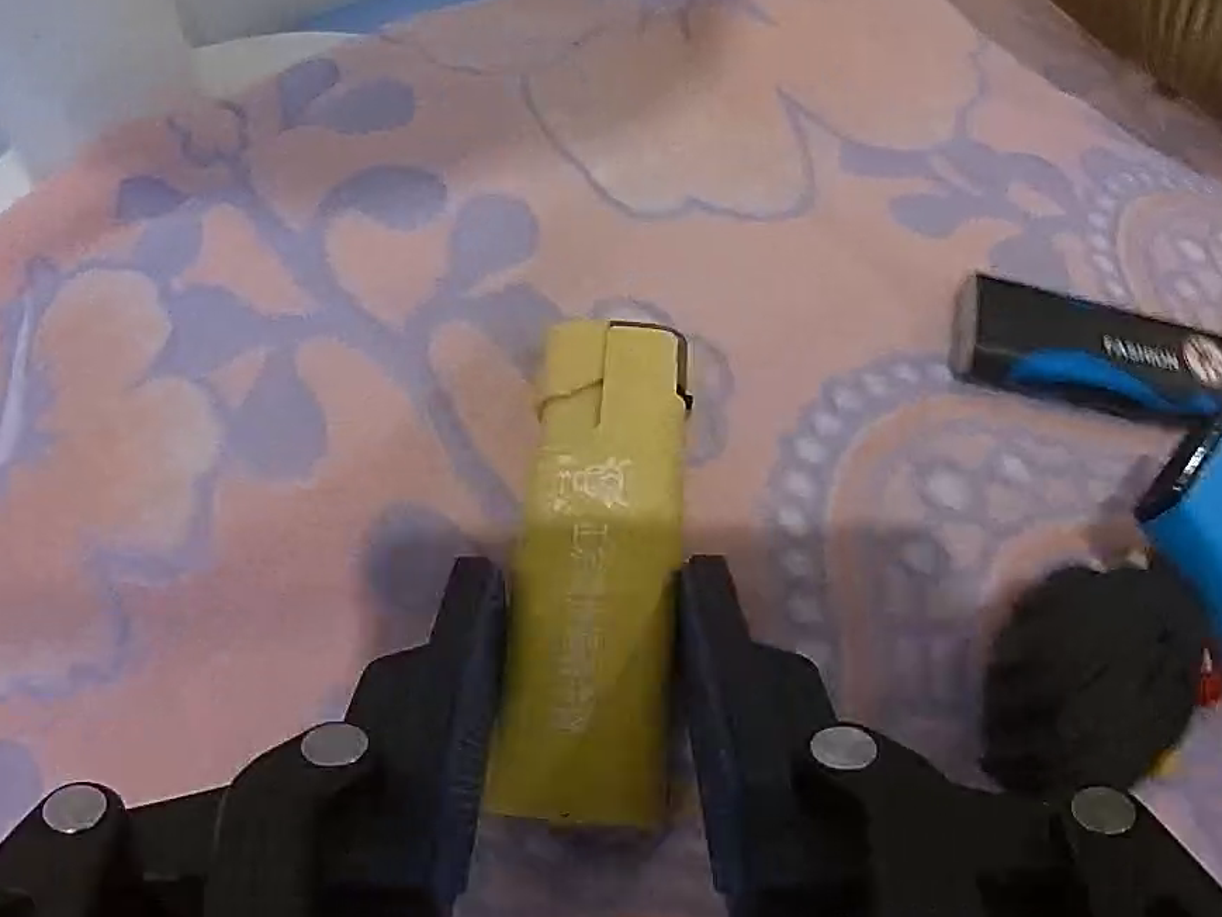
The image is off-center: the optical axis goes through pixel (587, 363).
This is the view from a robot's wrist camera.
xyz of the yellow lighter relative to the camera, in millimetres, axes x right, y down, z forward.
(2, 32, 115)
